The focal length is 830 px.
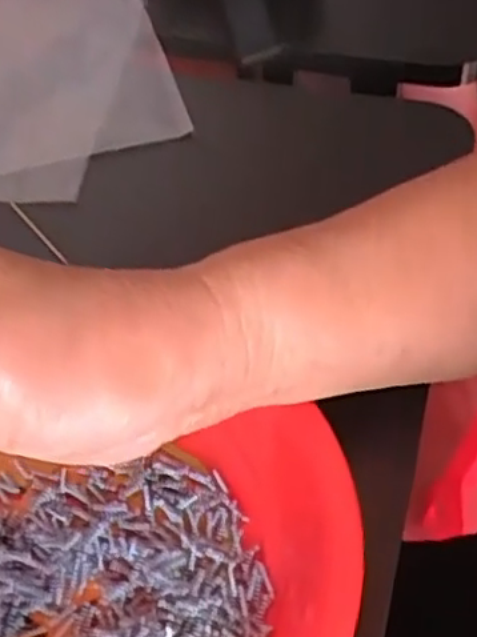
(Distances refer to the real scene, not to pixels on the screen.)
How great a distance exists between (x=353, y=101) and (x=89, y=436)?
337 millimetres

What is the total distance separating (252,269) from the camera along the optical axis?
0.26 meters

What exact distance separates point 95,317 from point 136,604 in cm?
12.6

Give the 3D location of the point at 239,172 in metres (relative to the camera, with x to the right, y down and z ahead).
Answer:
(0.000, -0.085, 0.496)

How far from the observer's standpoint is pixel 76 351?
0.21 meters

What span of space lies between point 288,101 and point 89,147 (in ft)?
0.39

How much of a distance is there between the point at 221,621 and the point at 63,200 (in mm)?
247

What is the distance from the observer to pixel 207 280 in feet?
0.81

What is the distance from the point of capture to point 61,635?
0.927 feet

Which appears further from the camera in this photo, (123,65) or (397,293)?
(123,65)

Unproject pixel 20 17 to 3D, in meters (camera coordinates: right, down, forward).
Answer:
(-0.138, -0.190, 0.542)

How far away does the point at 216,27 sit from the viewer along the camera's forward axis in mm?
546

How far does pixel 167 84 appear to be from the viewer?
506mm

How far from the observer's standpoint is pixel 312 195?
0.51 m

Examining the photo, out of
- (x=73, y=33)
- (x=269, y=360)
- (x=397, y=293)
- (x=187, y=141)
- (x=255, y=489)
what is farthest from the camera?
(x=73, y=33)

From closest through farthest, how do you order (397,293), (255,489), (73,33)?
(397,293), (255,489), (73,33)

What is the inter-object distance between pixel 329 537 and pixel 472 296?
0.10 meters

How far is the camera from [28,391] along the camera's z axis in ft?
0.67

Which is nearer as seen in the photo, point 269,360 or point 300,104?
point 269,360

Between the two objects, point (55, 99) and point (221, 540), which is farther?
point (55, 99)

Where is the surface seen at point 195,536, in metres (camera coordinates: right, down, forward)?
(-0.016, 0.082, 0.305)

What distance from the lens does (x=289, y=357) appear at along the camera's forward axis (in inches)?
10.45
